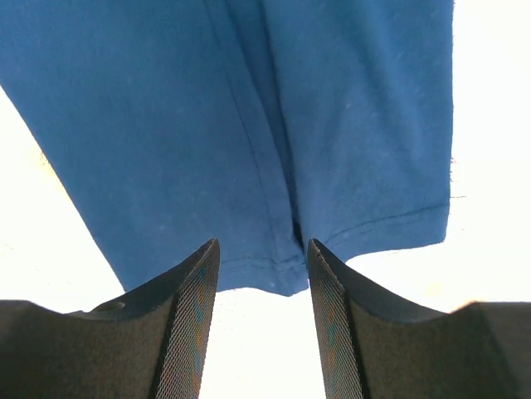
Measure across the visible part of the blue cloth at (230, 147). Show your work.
Physical size: about 23.1 cm
Endpoints: (41, 147), (450, 147)
Size in pixels = 450 - 41 = 409 px
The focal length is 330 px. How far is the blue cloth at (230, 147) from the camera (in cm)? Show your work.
Distance = focal length * physical size / size in pixels = 330 * 23.1 / 409 = 18.6 cm
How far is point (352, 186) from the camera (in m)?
0.203
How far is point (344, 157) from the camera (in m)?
0.192
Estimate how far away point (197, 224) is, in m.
0.204
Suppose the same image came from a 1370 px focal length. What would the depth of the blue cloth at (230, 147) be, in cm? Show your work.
Distance = focal length * physical size / size in pixels = 1370 * 23.1 / 409 = 77.4 cm
